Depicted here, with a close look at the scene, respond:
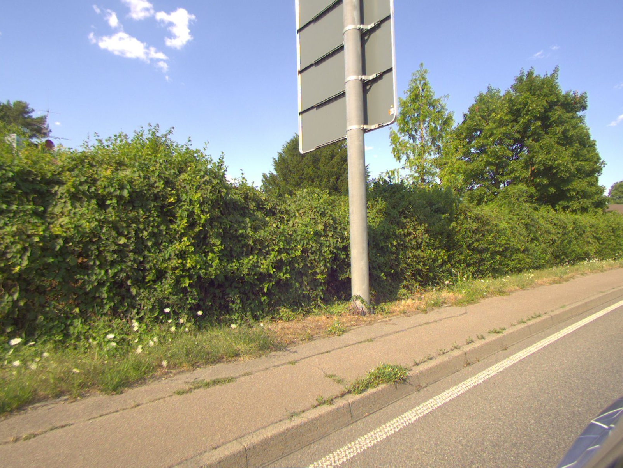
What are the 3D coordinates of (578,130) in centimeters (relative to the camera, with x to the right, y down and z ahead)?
(1394, -517, 2084)

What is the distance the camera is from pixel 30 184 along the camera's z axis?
14.1ft

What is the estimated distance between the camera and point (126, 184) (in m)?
4.46

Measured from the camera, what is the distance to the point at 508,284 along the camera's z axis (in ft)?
31.4

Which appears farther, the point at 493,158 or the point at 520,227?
the point at 493,158

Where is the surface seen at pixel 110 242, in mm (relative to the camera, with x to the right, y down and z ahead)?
(-2278, 96, 4273)

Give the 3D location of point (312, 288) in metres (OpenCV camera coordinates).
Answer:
(0.01, 0.91, 6.75)

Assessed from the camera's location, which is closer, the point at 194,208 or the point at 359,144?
the point at 194,208

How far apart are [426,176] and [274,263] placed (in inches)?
539

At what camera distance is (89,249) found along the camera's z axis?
4296 millimetres

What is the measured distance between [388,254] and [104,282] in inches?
206

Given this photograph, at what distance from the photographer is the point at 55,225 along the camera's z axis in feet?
13.4

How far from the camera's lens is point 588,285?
10.0 metres

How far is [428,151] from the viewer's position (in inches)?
702

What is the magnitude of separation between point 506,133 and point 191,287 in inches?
859

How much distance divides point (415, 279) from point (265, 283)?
4.26 meters

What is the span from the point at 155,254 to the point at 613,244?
2114 centimetres

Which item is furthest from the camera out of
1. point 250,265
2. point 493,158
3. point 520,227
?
point 493,158

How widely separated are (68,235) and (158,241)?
3.32 ft

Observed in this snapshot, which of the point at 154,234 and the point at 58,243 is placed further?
the point at 154,234

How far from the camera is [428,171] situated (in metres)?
17.6

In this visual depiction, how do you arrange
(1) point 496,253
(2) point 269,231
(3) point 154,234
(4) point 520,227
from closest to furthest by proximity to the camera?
1. (3) point 154,234
2. (2) point 269,231
3. (1) point 496,253
4. (4) point 520,227

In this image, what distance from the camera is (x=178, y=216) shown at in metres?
4.95
